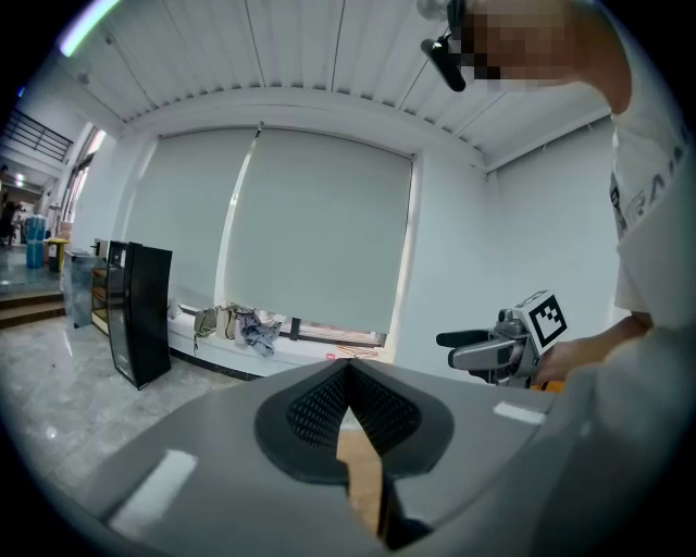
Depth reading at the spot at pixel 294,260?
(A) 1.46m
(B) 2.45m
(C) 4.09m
A
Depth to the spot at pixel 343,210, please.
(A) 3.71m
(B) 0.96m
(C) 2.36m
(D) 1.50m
D
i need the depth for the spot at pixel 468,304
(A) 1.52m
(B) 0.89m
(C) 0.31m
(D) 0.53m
A
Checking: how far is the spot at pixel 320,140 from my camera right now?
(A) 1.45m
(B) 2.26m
A
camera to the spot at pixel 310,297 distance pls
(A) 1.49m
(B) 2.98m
A
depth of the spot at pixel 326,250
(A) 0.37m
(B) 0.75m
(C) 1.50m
C
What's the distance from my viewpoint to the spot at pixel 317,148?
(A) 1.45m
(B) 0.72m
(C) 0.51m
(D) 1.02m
A
